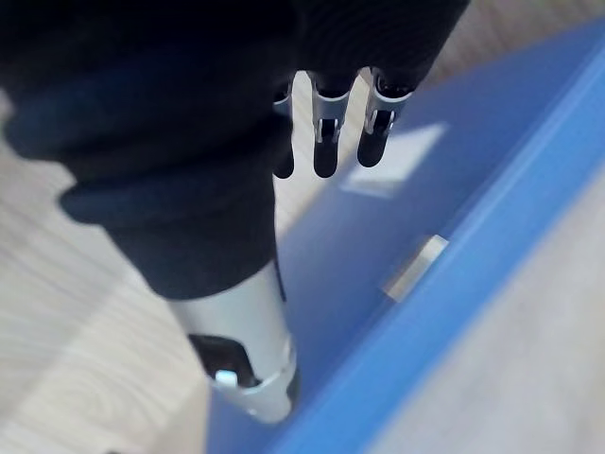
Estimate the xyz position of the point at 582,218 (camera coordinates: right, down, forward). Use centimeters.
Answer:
(13.8, -0.9, 13.5)

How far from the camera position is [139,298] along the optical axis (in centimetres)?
32.5

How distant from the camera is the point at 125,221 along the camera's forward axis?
0.053m

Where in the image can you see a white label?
(393,162)

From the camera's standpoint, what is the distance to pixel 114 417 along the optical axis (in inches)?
12.96

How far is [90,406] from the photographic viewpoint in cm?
32.2

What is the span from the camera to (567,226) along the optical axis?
0.453ft

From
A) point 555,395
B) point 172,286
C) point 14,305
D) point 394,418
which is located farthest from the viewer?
point 14,305

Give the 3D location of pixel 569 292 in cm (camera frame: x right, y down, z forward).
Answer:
(11.9, 2.4, 12.2)

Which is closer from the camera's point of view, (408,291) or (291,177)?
(408,291)

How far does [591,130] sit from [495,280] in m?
0.068

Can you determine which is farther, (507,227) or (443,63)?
(443,63)

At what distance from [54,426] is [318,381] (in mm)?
369

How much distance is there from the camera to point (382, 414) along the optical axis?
0.411 ft

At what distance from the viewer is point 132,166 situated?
4.8cm

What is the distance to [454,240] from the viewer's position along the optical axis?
4.23 inches

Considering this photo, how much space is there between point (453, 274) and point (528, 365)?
2.08 inches

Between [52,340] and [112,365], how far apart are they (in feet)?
0.213
